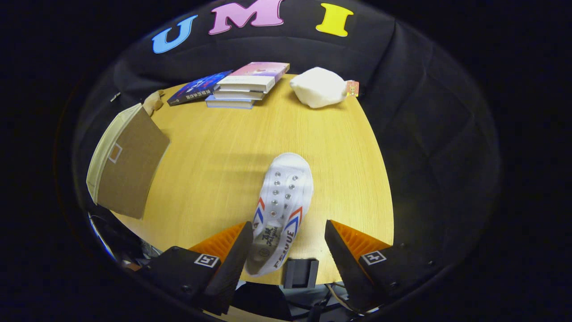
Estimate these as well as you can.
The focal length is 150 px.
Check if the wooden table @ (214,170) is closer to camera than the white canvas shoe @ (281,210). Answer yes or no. no
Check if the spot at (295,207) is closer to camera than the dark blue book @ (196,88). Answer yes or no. yes
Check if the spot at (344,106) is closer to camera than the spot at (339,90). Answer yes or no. no
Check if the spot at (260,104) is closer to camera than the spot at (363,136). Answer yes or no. no
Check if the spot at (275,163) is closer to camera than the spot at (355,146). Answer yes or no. yes
